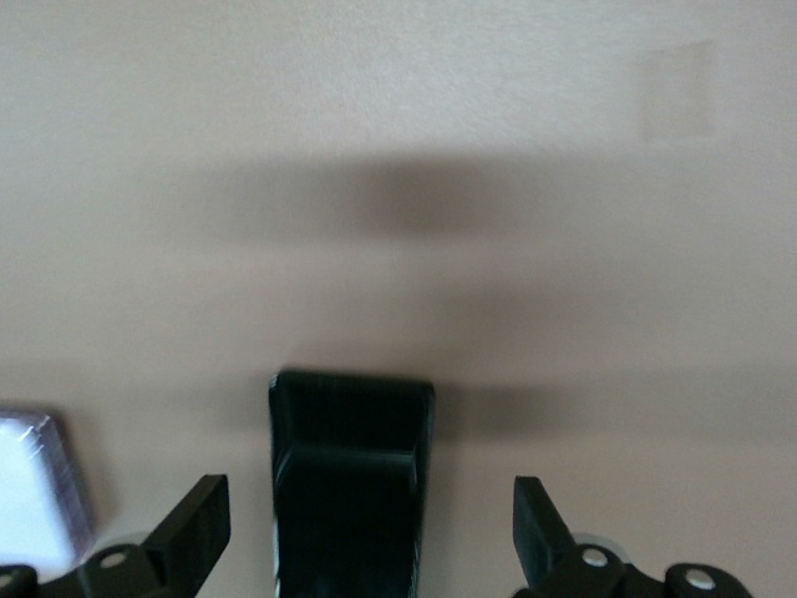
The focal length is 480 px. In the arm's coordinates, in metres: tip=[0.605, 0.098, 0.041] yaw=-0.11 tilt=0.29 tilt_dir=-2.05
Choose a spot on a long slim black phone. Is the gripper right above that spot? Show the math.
Long slim black phone: at (351, 479)
Going straight down, the gripper lands at: (386, 424)
Error right in the picture ≈ -0.015 m
Error up in the picture ≈ -0.026 m
Picture right, in the arm's axes = (cos(yaw), sin(yaw)) = (cos(-0.11), sin(-0.11)) = (0.994, -0.110)
Picture up, in the arm's axes = (-sin(yaw), cos(yaw)) = (0.110, 0.994)
Move = error right · picture right + error up · picture up = -0.015 · (0.994, -0.110) + (-0.026) · (0.110, 0.994) = (-0.018, -0.024) m
Goal = tip + move = (0.605, 0.098) + (-0.018, -0.024) = (0.587, 0.074) m
Length of the move = √((-0.018)² + (-0.024)²) = 0.030 m
Lined up (within 0.02 m)? 0.030 ≥ 0.02, so no
